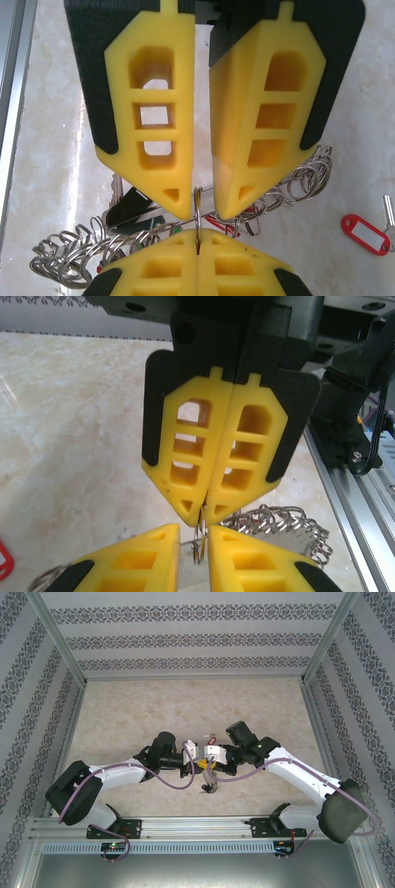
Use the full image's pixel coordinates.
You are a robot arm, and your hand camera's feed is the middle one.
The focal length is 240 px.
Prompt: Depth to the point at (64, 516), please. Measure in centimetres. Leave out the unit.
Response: 24

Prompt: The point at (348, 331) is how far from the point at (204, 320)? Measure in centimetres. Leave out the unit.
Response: 6

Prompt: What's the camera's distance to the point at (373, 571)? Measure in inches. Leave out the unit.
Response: 9

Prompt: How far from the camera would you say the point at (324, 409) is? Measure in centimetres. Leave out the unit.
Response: 33

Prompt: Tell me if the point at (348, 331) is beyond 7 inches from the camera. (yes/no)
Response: No.

